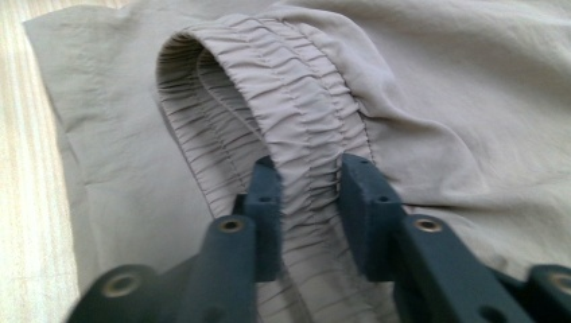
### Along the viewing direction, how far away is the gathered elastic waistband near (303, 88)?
9.3 centimeters.

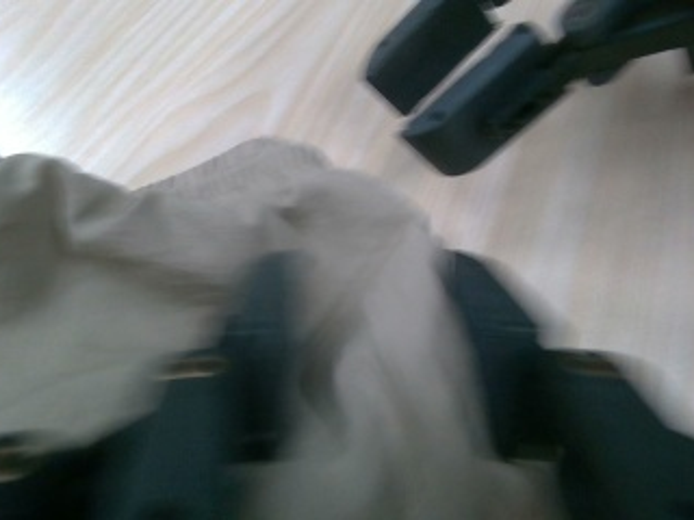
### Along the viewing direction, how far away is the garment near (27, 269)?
14.0 centimeters.

